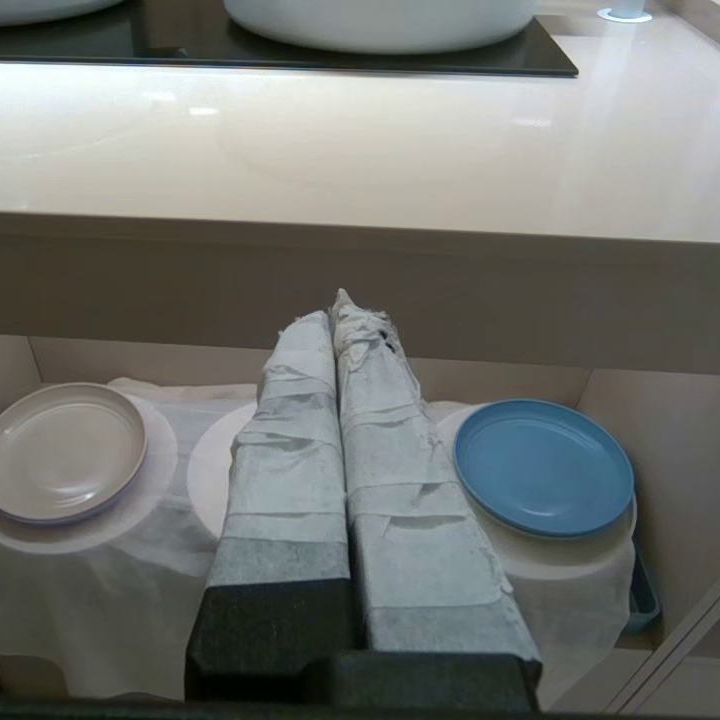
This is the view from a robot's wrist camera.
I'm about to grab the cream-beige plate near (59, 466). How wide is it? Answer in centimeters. Looks like 18.8 centimeters.
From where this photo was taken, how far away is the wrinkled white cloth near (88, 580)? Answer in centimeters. Approximately 67.3 centimeters.
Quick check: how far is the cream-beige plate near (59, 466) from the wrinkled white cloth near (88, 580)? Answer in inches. Somewhere around 5.5 inches.
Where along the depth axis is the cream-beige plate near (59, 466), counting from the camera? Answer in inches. Maybe 29.2 inches.
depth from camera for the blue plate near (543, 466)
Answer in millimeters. Roughly 742 millimeters.
